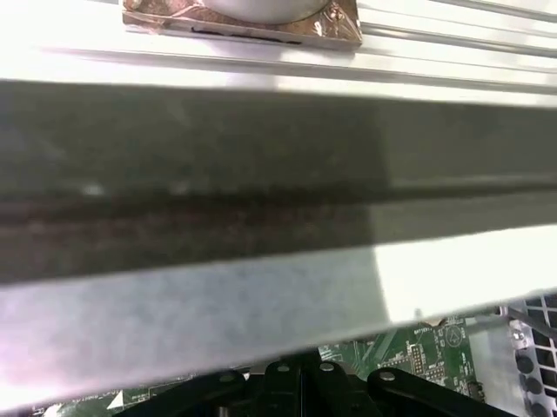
From the lens, pixel 524,351 is about 239 millimetres away.
From the lens, pixel 484,29 is about 298 millimetres away.
From the lens, pixel 421,338 is about 201 millimetres away.
From the lens, pixel 492,76 is about 290 millimetres away.
From the lens, pixel 63,33 is about 192 millimetres away.
From the lens, pixel 466,83 is about 279 millimetres away.
The camera sees pixel 360,385 at a depth of 105 millimetres.
